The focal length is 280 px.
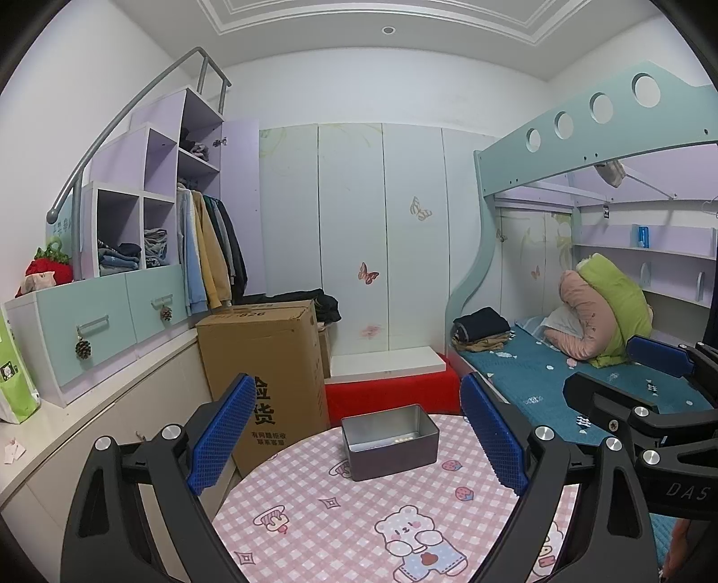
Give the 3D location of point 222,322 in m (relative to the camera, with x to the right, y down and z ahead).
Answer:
(-0.521, 0.081, 0.957)

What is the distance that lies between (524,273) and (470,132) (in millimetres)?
1068

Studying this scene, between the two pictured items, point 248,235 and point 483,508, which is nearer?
point 483,508

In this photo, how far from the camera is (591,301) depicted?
1.13 m

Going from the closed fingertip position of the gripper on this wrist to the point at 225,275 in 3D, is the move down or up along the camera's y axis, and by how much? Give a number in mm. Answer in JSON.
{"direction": "up", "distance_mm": 158}

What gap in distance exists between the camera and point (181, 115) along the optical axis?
34.95 inches

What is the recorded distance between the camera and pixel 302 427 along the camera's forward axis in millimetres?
1048

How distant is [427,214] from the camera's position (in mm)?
1645

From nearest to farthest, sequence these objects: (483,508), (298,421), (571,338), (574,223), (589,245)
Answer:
(483,508) → (298,421) → (571,338) → (589,245) → (574,223)

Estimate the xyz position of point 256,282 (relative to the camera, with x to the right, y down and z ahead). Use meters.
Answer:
(-0.625, -0.109, 1.584)

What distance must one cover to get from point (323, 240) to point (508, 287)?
4.252 ft

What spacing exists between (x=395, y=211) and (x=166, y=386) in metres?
1.50

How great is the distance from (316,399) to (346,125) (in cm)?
158.2

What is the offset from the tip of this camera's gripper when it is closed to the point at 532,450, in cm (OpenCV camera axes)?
(5.3, 1.1, -6.7)

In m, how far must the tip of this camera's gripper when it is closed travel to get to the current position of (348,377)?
1.39

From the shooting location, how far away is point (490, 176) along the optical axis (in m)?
1.45

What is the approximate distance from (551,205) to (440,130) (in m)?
1.00

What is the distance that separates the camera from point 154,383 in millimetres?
664

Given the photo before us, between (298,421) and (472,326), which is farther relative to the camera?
(472,326)

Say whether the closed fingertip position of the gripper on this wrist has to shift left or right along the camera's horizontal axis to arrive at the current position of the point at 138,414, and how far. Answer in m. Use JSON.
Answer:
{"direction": "left", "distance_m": 0.633}

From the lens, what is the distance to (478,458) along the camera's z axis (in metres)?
0.39

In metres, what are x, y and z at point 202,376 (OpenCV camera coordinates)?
(-0.645, 0.307, 0.973)

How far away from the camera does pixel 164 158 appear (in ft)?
3.02

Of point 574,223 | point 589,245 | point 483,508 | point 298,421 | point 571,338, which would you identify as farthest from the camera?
point 574,223

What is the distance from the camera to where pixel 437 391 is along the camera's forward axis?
1.46m

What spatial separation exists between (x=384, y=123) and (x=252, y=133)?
84.1 cm

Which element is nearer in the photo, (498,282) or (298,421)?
(298,421)
